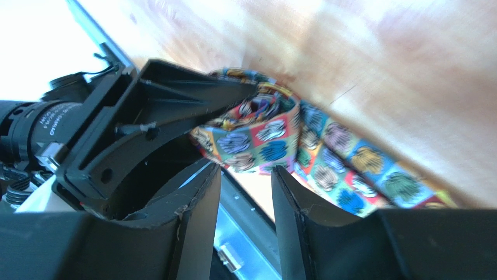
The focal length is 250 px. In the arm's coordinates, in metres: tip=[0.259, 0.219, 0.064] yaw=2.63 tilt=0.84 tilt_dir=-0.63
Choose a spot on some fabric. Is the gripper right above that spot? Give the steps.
Fabric: pixel (275, 131)
Going straight down, the gripper lands at: (275, 145)
Offset right in the image ≈ -0.003 m
Offset up in the image ≈ 0.010 m
Image right, in the arm's axes = (cos(yaw), sin(yaw)) = (cos(2.63), sin(2.63)) = (-0.872, 0.490)
Image up, in the arm's axes = (-sin(yaw), cos(yaw)) = (-0.490, -0.872)
Move = offset right × image right + offset up × image up = -0.003 × (-0.872, 0.490) + 0.010 × (-0.490, -0.872) = (-0.002, -0.010) m
Target = tip + move = (0.259, 0.219) + (-0.002, -0.010) = (0.257, 0.209) m
Length of the move = √((-0.002)² + (-0.010)²) = 0.010 m
Lined up (within 0.02 m)? 0.010 < 0.02, so yes
